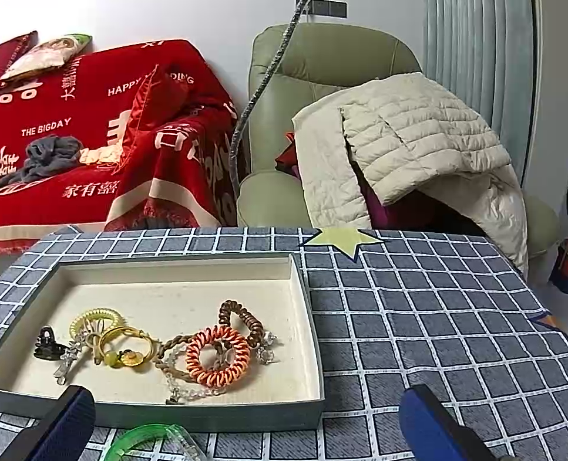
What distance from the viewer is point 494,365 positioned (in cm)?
29.2

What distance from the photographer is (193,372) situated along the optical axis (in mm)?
261

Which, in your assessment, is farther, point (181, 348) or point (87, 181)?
point (87, 181)

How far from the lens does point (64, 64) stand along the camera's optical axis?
1.42 m

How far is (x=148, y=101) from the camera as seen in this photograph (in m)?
1.09

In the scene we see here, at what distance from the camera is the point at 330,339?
1.080 ft

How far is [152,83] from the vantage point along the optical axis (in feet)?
3.51

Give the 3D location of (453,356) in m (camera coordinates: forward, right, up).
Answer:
(0.306, 0.167, -0.114)

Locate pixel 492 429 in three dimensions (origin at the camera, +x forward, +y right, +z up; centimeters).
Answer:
(22.6, 17.7, -15.2)

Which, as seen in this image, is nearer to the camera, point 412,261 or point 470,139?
point 412,261

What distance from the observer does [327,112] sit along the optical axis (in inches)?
34.22

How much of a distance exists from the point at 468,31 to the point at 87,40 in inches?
72.75

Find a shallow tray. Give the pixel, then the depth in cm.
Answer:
(162,412), 21.2 cm

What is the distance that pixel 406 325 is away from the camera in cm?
34.9

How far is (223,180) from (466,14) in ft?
4.09

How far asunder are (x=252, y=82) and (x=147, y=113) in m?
0.41

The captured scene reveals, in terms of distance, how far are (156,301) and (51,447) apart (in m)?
0.32

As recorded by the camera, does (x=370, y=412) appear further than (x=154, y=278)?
No
